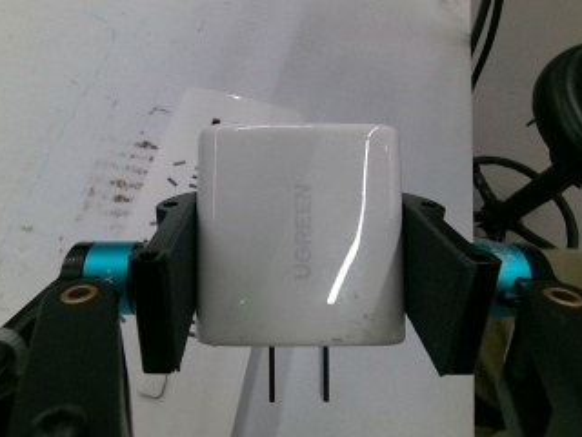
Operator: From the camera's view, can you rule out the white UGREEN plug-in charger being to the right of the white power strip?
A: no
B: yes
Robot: A: no
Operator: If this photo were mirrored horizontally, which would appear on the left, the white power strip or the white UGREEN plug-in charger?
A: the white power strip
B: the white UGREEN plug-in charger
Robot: B: the white UGREEN plug-in charger
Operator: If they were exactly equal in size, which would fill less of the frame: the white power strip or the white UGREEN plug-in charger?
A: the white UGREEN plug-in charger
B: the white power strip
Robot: B: the white power strip
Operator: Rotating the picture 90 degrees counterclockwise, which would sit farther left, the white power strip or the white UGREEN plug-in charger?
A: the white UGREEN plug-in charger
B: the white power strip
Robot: A: the white UGREEN plug-in charger
